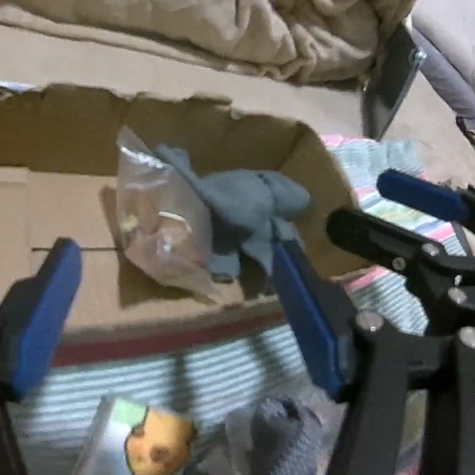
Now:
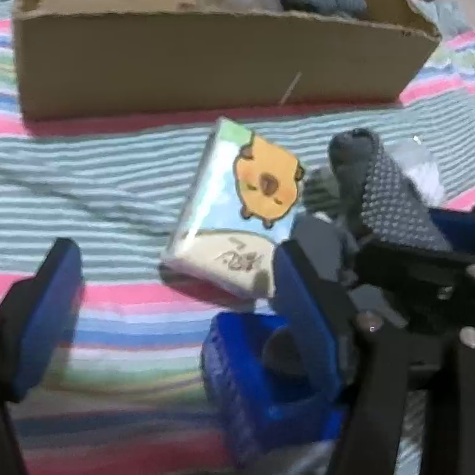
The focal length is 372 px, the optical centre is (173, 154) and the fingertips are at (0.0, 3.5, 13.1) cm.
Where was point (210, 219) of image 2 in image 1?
out of view
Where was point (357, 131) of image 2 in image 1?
[280, 411]
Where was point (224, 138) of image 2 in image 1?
[116, 419]
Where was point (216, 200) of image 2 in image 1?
[107, 468]
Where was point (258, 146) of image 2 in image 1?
[151, 423]
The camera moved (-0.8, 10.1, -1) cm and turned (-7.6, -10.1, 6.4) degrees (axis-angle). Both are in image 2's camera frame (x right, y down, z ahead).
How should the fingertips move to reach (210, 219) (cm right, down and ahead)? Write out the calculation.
In image 1: out of view, so can't triangulate
Depth ≈ 13.6 cm
Right of the camera = (x - centre x) * depth / focal length = (210 - 173) * 13.6 / 372 = 1.4 cm
Down from the camera = (y - centre y) * depth / focal length = (219 - 154) * 13.6 / 372 = 2.4 cm
Offset = (right, down, depth) - fingertips = (1.4, 2.4, 13.6) - (0.0, 3.5, 13.1) = (1.4, -1.1, 0.5) cm
Between the fingers? maybe
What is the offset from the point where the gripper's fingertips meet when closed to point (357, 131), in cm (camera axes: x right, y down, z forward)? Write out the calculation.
In image 1: (280, 411)
Lens distortion: too large to triangulate
Depth ≈ 14.9 cm
Right of the camera ≈ 8.1 cm
Down from the camera ≈ -1.0 cm
Offset = (right, down, depth) - fingertips = (8.1, -1.0, 14.9) - (0.0, 3.5, 13.1) = (8.1, -4.5, 1.8) cm
Between the fingers? no
